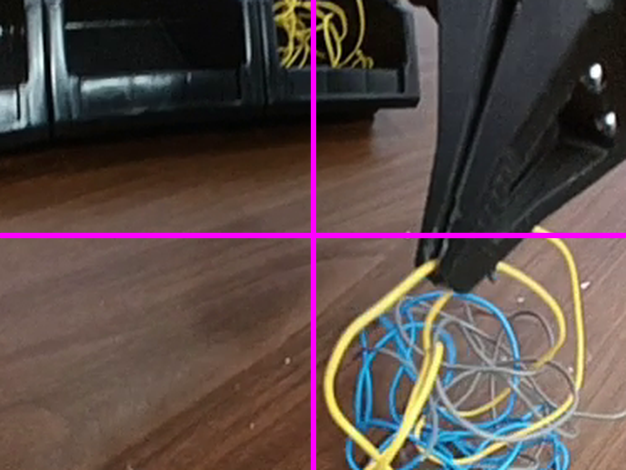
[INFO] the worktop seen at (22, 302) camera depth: 21.9 cm
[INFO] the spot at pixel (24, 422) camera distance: 18.4 cm
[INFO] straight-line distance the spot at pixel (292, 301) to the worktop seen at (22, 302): 12.3 cm
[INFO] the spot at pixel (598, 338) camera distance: 30.2 cm
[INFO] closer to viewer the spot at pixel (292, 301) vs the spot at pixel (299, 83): the spot at pixel (292, 301)
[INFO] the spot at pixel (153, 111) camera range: 28.3 cm
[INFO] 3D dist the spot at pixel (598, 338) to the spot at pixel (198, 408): 23.2 cm
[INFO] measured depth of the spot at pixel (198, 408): 21.1 cm
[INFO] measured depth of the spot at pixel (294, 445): 21.1 cm
